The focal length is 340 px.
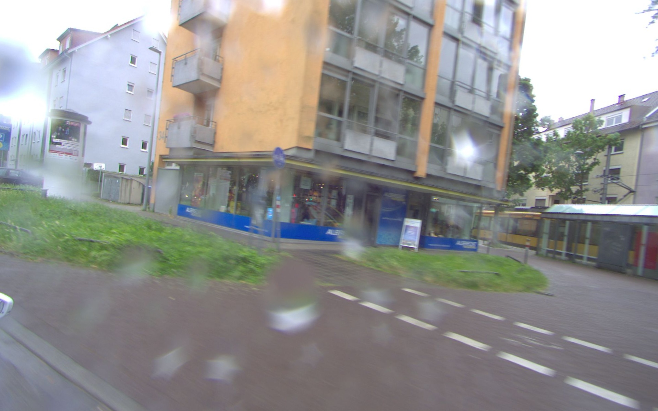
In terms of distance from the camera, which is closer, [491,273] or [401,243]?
[491,273]

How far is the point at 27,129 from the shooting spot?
44785 millimetres

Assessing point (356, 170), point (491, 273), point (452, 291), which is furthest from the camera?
point (356, 170)

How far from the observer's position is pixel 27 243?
6.29 m

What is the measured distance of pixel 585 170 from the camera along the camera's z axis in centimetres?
3196

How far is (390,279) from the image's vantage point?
837 centimetres

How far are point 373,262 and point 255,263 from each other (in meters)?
4.35

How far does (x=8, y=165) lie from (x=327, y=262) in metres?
68.8

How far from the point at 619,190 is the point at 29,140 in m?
67.7

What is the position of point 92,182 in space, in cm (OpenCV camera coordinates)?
(-2071, -270, 2945)

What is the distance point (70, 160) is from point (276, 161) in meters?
11.6

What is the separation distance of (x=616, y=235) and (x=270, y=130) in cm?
1637

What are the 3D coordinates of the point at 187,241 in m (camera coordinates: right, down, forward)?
(-3.15, 0.57, 7.45)

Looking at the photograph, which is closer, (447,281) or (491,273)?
(447,281)

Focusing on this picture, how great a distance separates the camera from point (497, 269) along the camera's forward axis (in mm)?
10242

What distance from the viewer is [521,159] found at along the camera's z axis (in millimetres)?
22223

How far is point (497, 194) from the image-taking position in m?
15.8

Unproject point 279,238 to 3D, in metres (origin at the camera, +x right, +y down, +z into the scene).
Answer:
(-1.45, 0.65, 9.63)

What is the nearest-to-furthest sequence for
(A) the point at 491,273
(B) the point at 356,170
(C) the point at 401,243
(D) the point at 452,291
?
1. (D) the point at 452,291
2. (A) the point at 491,273
3. (B) the point at 356,170
4. (C) the point at 401,243

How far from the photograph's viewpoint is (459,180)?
47.4 feet

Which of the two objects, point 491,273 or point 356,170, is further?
point 356,170

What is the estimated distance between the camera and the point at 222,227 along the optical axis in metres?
13.8

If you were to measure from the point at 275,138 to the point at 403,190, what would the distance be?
598 centimetres
